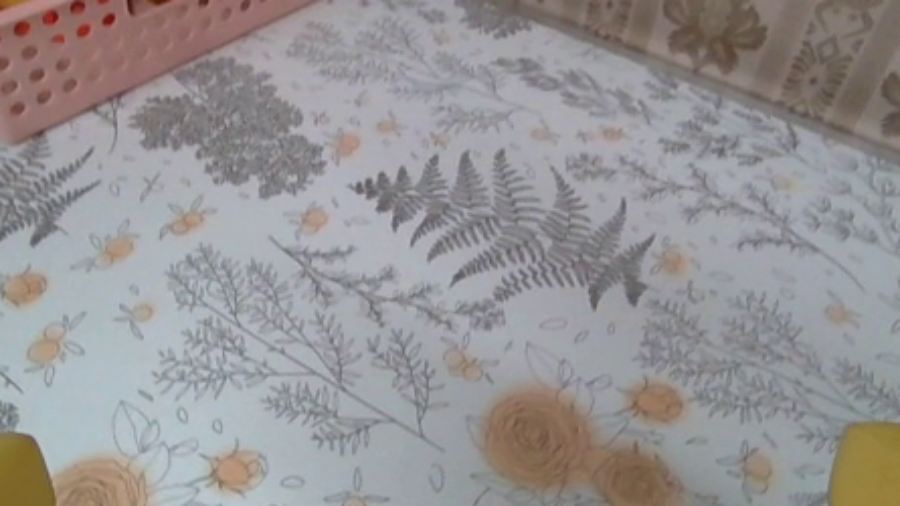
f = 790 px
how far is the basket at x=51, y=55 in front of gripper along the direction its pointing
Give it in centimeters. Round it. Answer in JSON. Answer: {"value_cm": 32}
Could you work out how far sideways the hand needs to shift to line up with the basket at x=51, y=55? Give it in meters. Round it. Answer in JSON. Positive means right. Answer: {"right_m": -0.20}
